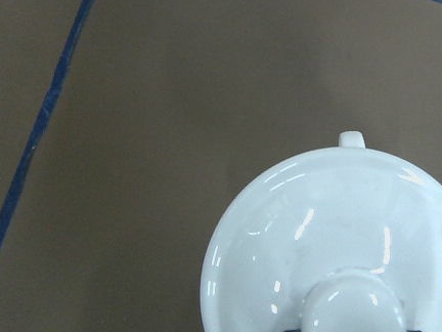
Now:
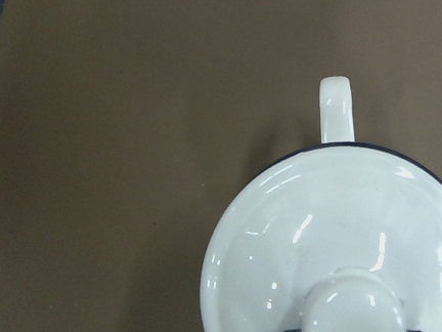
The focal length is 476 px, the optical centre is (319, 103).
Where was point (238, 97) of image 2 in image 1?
[266, 143]
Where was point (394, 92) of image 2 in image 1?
[391, 139]
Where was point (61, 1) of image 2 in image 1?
[119, 64]
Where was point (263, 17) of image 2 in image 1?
[286, 79]
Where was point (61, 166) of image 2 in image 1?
[117, 201]
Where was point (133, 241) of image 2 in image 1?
[177, 263]
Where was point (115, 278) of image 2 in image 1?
[161, 294]
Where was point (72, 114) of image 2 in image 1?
[127, 157]
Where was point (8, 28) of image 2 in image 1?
[73, 86]
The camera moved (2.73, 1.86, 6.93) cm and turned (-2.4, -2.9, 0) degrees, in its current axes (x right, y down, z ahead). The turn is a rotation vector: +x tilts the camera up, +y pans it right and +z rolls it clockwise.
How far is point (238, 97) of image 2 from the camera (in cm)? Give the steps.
Same point in image 1: (266, 143)
Lens distortion: small
Without the rotation = (266, 143) rotated by (2.4, 2.9, 0) degrees = (290, 123)
Parallax in x = 290 - 238 = 52 px
Pixels from centre = 290 - 319 = -29 px
Depth = (focal length × move right - pixels from centre × move ahead) / parallax = (476 × 2.73 - (-29) × 6.93) / 52 = (1299.48 - (-200.97)) / 52 = 1500.45 / 52 = 28.9 cm
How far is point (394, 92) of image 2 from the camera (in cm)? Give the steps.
Same point in image 1: (391, 139)
Lens distortion: small
Without the rotation = (391, 139) rotated by (2.4, 2.9, 0) degrees = (416, 119)
Parallax in y = 119 - 92 = 27 px
Pixels from centre = 119 - 103 = 16 px
Depth = (focal length × move down - pixels from centre × move ahead) / parallax = (476 × 1.86 - 16 × 6.93) / 27 = (885.36 - 110.88) / 27 = 774.48 / 27 = 28.7 cm
